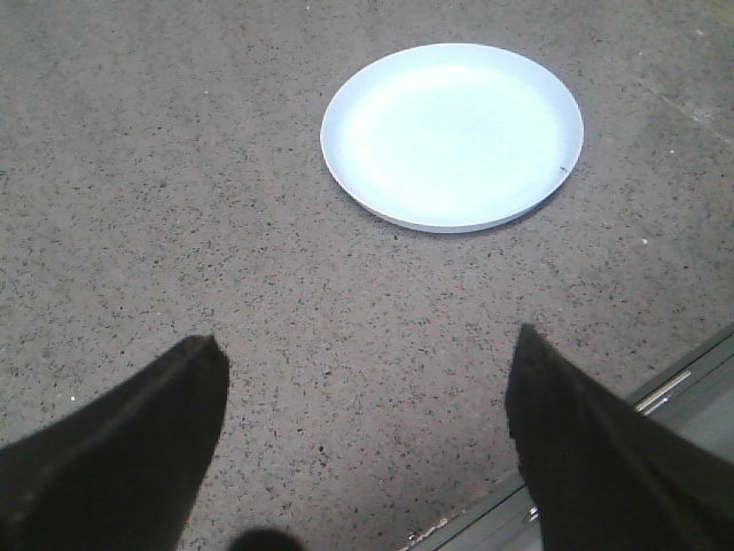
what is distance of pixel (127, 67) to the camera
(in inches)
20.1 inches.
Is the separation between pixel (146, 177) and the camera under 11 inches?
No.
Is it pixel (10, 136) or pixel (70, 352) that's closer to the camera?
Pixel (70, 352).
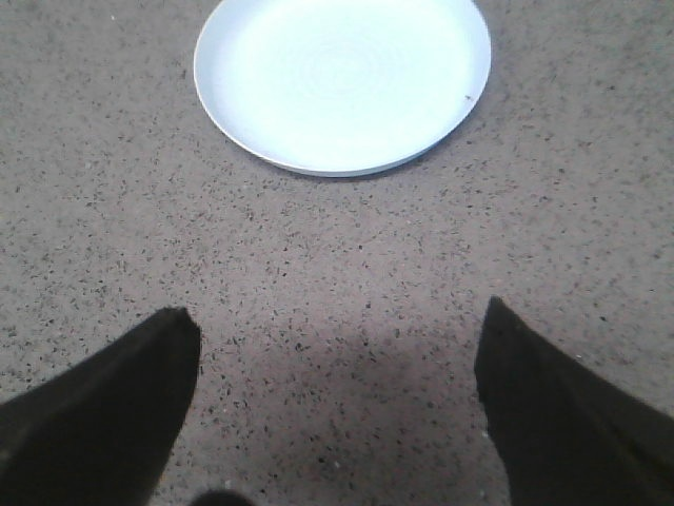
what is distance of pixel (521, 315) to the camera
(in inches)
10.2 inches.
Is the separation between pixel (467, 160) and the camera under 5 inches?
No.
Is it pixel (6, 203) or pixel (120, 486) that's closer to the camera?
Pixel (120, 486).
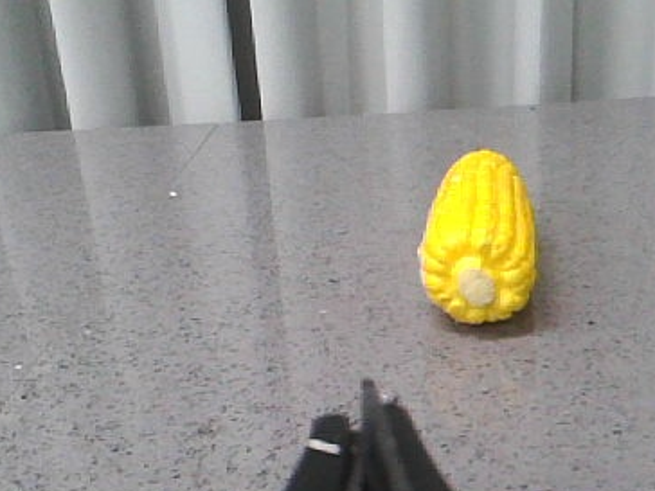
what is distance of pixel (481, 464) to the camera
(in inches)
11.4 inches.
Is the separation between pixel (107, 107) and the camera under 60 inches?
Yes.
Is it pixel (560, 126) or pixel (555, 196) that's closer to the camera?
Pixel (555, 196).
